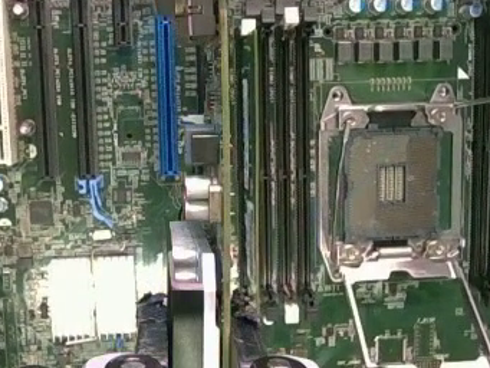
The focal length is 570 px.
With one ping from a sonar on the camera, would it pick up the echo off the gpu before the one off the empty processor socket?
Yes.
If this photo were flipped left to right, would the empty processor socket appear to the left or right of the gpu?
Left.
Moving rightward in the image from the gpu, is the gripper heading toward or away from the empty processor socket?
Toward.
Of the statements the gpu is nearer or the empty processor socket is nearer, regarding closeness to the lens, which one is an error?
The empty processor socket is nearer.
